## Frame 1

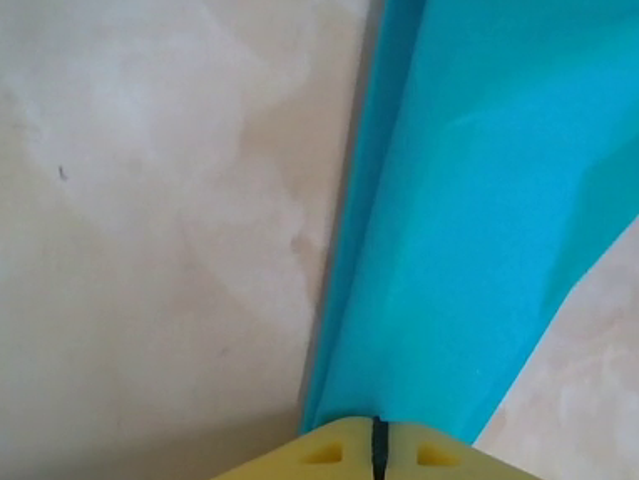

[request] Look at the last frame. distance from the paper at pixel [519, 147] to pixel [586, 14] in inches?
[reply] Approximately 1.2 inches
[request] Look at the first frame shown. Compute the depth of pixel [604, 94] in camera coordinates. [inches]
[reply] Approximately 4.5 inches
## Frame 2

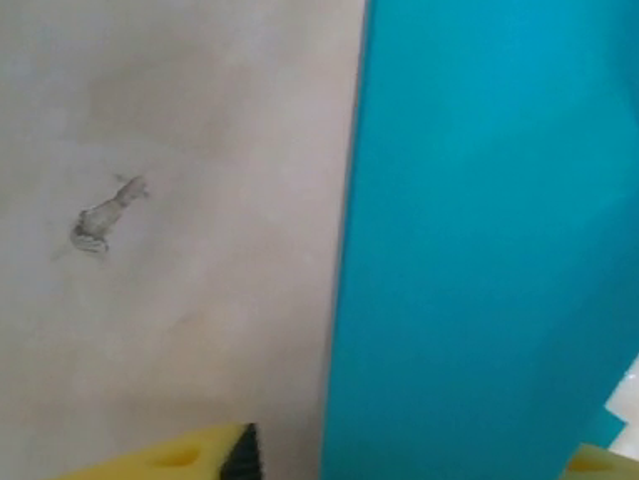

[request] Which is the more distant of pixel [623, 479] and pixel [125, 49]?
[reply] Pixel [125, 49]
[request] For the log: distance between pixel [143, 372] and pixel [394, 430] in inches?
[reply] Approximately 1.6 inches
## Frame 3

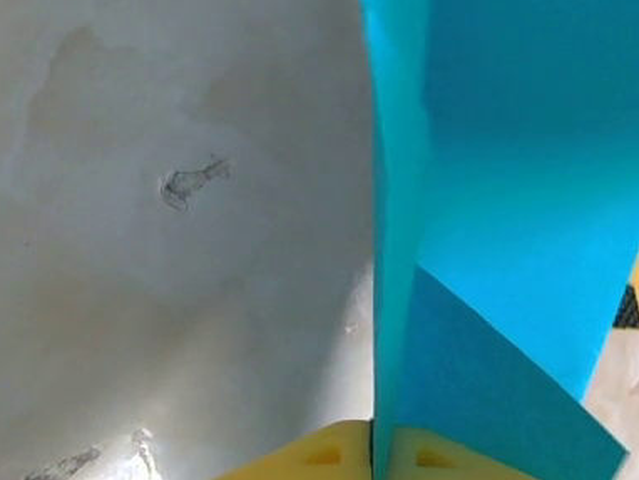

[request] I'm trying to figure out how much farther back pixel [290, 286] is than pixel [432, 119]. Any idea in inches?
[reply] Approximately 1.4 inches
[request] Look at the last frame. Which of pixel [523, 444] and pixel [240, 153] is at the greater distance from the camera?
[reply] Pixel [240, 153]
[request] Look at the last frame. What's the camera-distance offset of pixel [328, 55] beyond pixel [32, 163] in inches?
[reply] Approximately 1.0 inches
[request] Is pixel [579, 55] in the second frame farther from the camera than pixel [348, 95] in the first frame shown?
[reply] No
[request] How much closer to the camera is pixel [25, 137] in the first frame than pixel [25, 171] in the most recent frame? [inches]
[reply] 0.8 inches
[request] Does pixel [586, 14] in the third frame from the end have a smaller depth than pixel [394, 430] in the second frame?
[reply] No
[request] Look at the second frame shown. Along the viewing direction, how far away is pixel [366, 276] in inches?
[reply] Approximately 3.7 inches
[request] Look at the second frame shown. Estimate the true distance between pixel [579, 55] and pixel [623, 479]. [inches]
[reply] Approximately 2.0 inches
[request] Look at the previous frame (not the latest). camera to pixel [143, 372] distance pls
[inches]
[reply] Approximately 4.1 inches
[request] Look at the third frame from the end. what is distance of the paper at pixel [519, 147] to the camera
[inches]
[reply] Approximately 4.2 inches
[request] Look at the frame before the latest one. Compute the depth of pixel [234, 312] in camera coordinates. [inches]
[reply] Approximately 4.0 inches
